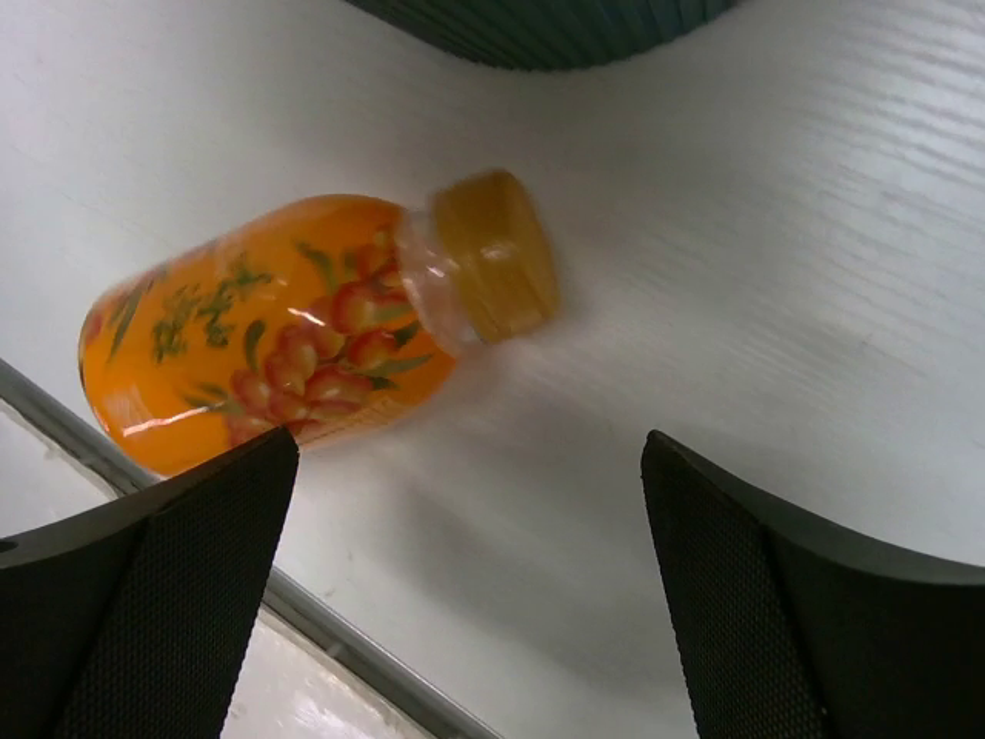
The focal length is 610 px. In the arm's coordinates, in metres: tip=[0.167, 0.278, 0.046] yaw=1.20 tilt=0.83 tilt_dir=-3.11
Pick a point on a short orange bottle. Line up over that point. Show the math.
Short orange bottle: at (293, 339)
Where the gripper would land: (511, 422)
Offset right in the image ≈ -0.026 m
Offset up in the image ≈ 0.028 m
Image right, in the arm's axes = (cos(yaw), sin(yaw)) = (cos(1.20), sin(1.20)) = (0.362, 0.932)
Image up, in the arm's axes = (-sin(yaw), cos(yaw)) = (-0.932, 0.362)
Move = offset right × image right + offset up × image up = -0.026 × (0.362, 0.932) + 0.028 × (-0.932, 0.362) = (-0.036, -0.014) m
New position = tip + move = (0.167, 0.278) + (-0.036, -0.014) = (0.131, 0.264) m
Length of the move = √((-0.036)² + (-0.014)²) = 0.039 m
Lined up before moving (within 0.02 m)? 0.039 ≥ 0.02, so no
